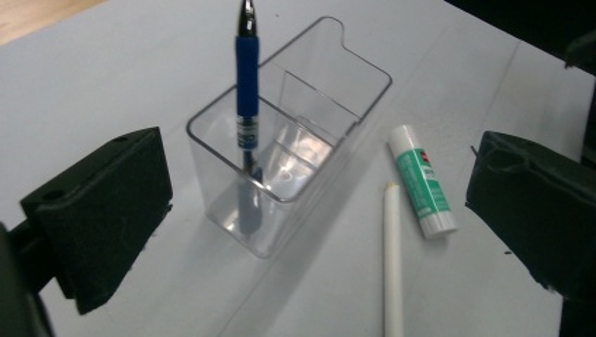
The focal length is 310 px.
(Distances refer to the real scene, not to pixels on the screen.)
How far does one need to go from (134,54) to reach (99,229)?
0.280 m

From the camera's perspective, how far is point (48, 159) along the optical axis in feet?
0.726

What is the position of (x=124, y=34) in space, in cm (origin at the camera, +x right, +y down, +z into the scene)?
(-17.0, -13.2, 29.6)

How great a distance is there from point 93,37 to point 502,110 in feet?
1.422

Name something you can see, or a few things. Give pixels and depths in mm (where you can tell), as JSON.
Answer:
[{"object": "clear plastic organizer", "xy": [352, 77]}, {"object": "blue pen", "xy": [248, 84], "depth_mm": 148}]

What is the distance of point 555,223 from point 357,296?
0.554 ft

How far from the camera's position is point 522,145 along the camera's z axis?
0.248ft

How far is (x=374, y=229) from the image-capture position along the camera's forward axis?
0.240 metres

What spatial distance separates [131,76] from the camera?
27.2 cm

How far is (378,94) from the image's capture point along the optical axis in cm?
21.1

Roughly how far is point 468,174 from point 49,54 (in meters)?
0.396

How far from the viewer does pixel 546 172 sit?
0.065 metres

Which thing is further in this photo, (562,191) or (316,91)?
(316,91)

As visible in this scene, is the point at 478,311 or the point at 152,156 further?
the point at 478,311

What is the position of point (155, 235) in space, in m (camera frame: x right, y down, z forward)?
(-0.098, 0.046, 0.209)

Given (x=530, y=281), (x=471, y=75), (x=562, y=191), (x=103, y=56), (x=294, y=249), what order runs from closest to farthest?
1. (x=562, y=191)
2. (x=294, y=249)
3. (x=530, y=281)
4. (x=103, y=56)
5. (x=471, y=75)

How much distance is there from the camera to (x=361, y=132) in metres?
0.287

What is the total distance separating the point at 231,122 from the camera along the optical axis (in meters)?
0.168
